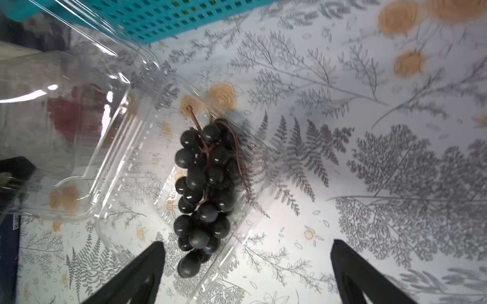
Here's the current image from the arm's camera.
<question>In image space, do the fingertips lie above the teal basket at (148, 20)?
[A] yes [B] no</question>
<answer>B</answer>
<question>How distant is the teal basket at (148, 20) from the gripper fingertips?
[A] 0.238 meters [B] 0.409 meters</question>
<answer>A</answer>
